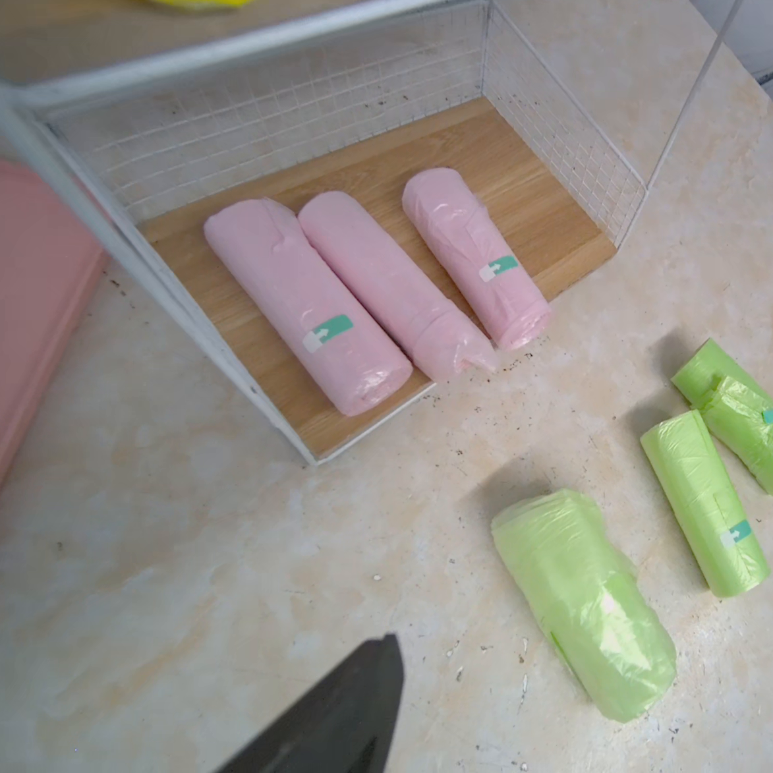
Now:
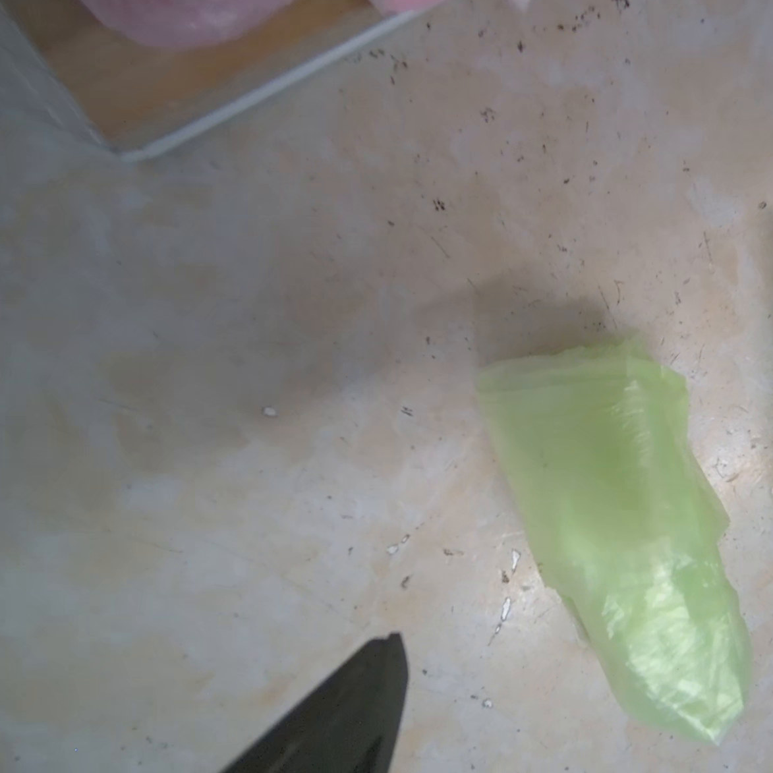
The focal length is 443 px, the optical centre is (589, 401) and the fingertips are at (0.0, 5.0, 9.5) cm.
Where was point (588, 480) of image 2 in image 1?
[556, 547]
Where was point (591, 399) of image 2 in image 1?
[549, 511]
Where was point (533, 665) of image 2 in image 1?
[550, 725]
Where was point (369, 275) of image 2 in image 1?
[427, 492]
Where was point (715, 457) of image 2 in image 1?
[629, 549]
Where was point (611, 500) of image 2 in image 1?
[568, 552]
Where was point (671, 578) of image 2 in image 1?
[607, 587]
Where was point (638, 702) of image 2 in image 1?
[613, 680]
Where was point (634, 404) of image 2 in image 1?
[570, 508]
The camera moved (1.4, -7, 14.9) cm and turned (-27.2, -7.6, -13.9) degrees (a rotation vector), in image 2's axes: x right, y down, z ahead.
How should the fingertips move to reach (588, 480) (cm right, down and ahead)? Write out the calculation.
Same point in image 1: (556, 547)
Lens distortion: small, but non-square pixels can throw off triangulation
Depth by eye ≈ 12.3 cm
Right of the camera = (x - centre x) * depth / focal length = (588 - 589) * 12.3 / 443 = 0.0 cm
Down from the camera = (y - centre y) * depth / focal length = (480 - 401) * 12.3 / 443 = 2.2 cm
Offset = (right, down, depth) - fingertips = (0.0, 2.2, 12.3) - (0.0, 5.0, 9.5) = (0.0, -2.8, 2.8) cm
Between the fingers? no
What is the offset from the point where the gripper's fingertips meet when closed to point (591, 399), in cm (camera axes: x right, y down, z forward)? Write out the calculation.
Same point in image 1: (549, 511)
Lens distortion: small, but non-square pixels can throw off triangulation
Depth by eye ≈ 12.5 cm
Right of the camera = (x - centre x) * depth / focal length = (591 - 589) * 12.5 / 443 = 0.1 cm
Down from the camera = (y - centre y) * depth / focal length = (399 - 401) * 12.5 / 443 = -0.1 cm
Offset = (right, down, depth) - fingertips = (0.1, -0.1, 12.5) - (0.0, 5.0, 9.5) = (0.1, -5.1, 3.0) cm
Between the fingers? no
